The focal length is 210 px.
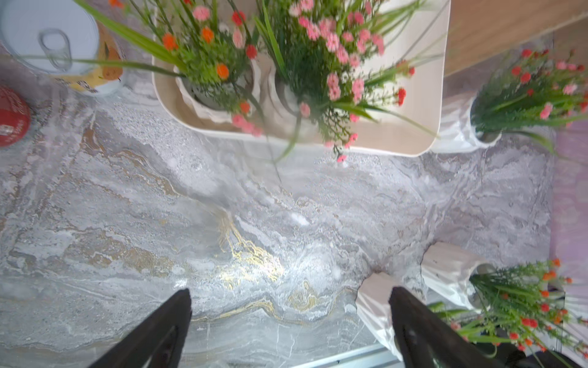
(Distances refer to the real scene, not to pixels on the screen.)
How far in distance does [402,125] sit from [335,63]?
244 mm

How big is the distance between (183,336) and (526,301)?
1.337 feet

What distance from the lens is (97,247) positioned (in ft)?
0.839

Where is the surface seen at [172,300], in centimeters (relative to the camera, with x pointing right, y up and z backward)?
(-4.8, -4.5, -8.2)

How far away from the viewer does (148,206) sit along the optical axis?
26.9 centimetres

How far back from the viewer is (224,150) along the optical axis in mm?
291

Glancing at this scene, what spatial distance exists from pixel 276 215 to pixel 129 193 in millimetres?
194

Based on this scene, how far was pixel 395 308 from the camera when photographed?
9.2 cm

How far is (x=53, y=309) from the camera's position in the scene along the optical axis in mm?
247

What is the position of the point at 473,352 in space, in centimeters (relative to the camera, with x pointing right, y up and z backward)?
(5.3, -4.7, -6.0)

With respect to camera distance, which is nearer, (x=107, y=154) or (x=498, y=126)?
(x=107, y=154)

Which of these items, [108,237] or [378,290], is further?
[378,290]

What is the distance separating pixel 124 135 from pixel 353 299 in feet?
1.366

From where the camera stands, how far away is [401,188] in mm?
378

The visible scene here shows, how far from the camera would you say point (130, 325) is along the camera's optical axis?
27.0cm

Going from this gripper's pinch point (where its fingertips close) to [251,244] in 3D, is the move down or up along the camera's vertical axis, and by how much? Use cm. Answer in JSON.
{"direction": "down", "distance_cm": 3.9}

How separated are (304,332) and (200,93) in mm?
361

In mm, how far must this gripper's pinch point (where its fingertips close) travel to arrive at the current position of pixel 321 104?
147

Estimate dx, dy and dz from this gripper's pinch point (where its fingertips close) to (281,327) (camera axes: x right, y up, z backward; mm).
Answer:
(-16, -168, -233)

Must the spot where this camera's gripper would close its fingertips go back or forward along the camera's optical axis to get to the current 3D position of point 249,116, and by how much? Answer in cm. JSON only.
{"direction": "forward", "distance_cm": 7.5}

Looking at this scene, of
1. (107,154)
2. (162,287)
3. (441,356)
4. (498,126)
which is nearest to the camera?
(441,356)

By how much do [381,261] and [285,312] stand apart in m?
0.188

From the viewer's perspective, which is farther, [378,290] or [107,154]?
[378,290]

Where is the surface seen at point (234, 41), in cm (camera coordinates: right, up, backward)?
(-4.1, 9.2, -14.6)

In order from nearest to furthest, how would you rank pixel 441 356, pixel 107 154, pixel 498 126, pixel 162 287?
pixel 441 356 → pixel 107 154 → pixel 162 287 → pixel 498 126

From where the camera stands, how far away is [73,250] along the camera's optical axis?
249mm

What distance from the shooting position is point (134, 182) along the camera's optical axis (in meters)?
0.263
